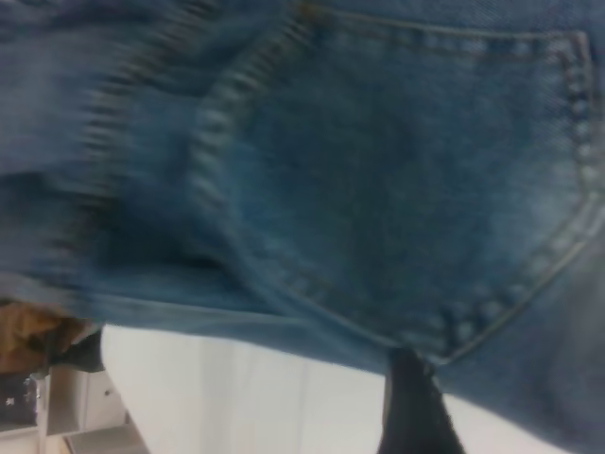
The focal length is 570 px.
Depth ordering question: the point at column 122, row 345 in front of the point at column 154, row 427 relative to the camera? No.
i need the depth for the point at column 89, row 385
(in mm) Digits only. 2682
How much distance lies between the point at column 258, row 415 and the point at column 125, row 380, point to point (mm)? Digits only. 300
